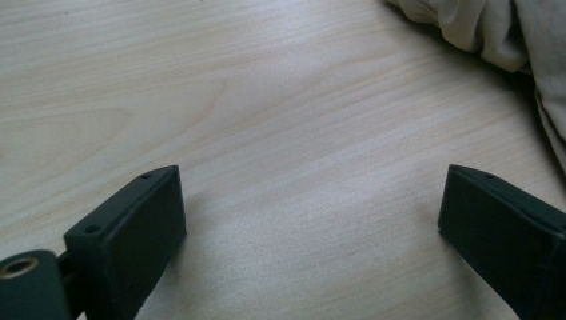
<question>From the camera, how far is the point at (501, 114)?</question>
<answer>Depth: 12.6 cm.</answer>
<question>How far into the scene is the point at (254, 270), counting from the camera?</question>
<answer>Approximately 9.7 cm.</answer>
<question>What's the z-distance of the point at (533, 55) from the camera?</question>
<answer>It's about 11.7 cm away.</answer>
<question>How far away does the point at (502, 220) sit from the point where this was shot?</question>
<answer>It's 6.8 cm away.</answer>
<question>From this vantage point, how far off is the point at (230, 226)?</question>
<answer>Maybe 10.3 cm.</answer>
<question>Looking at this photo, is the point at (310, 47) or the point at (204, 159) farther from where the picture was taken?</question>
<answer>The point at (310, 47) is the farther one.</answer>
